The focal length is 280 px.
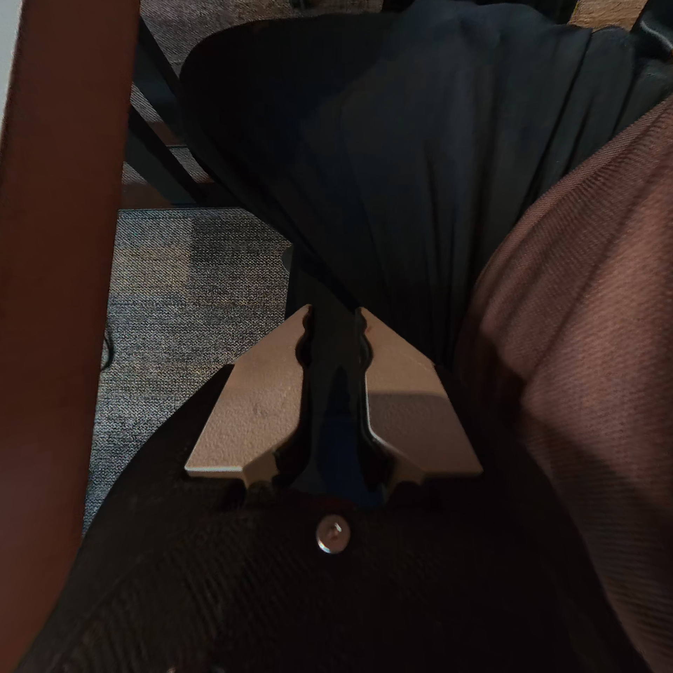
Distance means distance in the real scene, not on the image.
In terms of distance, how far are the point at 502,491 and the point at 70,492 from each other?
0.113 metres

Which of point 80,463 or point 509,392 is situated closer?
point 80,463

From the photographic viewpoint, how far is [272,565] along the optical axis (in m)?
0.046

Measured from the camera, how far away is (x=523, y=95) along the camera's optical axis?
16.6cm

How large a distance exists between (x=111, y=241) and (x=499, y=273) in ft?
0.533

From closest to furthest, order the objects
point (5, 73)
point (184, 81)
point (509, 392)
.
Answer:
1. point (5, 73)
2. point (509, 392)
3. point (184, 81)

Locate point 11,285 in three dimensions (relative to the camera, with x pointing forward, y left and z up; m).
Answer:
(0.066, 0.076, 0.012)

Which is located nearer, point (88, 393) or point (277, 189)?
point (88, 393)

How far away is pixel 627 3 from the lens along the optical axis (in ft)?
2.603

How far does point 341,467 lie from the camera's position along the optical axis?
17.8 centimetres

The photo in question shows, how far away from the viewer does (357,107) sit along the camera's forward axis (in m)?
0.161

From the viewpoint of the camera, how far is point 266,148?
6.79 inches

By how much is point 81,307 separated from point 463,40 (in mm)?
239

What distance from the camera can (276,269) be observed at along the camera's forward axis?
0.762m

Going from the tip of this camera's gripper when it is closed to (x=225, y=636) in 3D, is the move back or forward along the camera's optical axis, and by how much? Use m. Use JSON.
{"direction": "back", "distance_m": 0.113}

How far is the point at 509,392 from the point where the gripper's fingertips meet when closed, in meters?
0.090

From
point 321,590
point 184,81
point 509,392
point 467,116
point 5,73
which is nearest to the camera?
point 321,590

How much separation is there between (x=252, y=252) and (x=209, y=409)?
29.93 inches

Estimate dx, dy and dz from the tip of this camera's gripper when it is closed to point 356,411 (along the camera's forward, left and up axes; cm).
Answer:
(3.2, -1.3, -6.4)

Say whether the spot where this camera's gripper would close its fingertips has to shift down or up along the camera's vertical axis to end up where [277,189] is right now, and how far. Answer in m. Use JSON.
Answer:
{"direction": "up", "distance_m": 0.076}

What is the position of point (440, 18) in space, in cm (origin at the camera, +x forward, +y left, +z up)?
(17.7, -6.5, 20.0)

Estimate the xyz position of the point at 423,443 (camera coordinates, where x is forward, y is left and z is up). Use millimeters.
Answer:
(69, -21, -26)

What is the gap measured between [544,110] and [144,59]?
0.765m

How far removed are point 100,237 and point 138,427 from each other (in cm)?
83.0

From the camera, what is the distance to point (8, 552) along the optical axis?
0.215 ft

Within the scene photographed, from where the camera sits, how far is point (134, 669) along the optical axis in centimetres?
3.7
